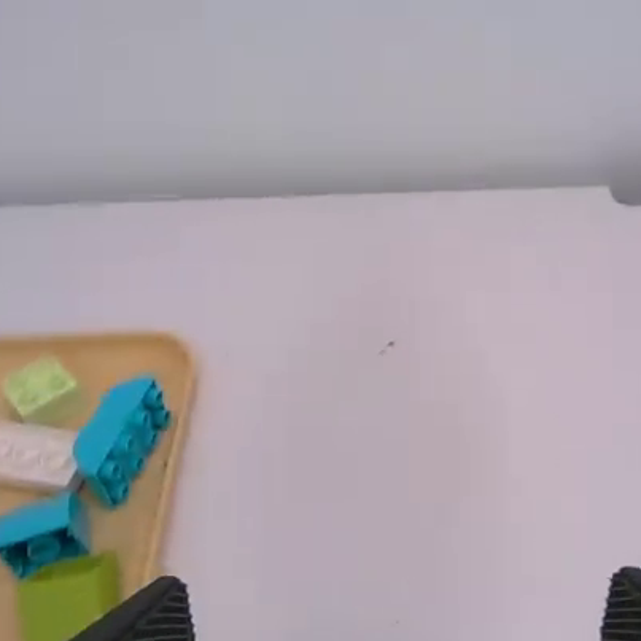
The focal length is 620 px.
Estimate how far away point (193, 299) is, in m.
0.424
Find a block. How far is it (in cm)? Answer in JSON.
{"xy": [42, 533], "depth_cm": 26.7}
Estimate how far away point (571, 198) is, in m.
0.513
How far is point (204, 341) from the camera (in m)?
0.397
